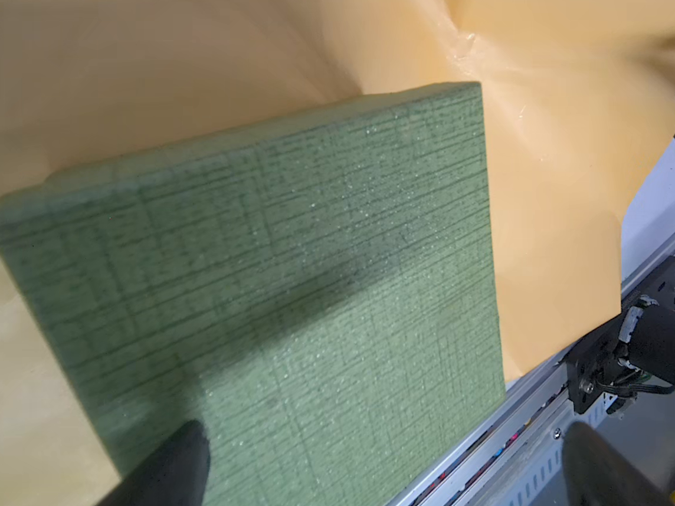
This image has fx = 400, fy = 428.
> sideways + vertical offset from gripper axis to the gift box at (263, 268)
(in mm) Just the number. Use signs: + is left and down.
33, -31
> By how much should the gripper move forward to bring its tips level with the gift box at (263, 268)? (in mm) Just the number.
25
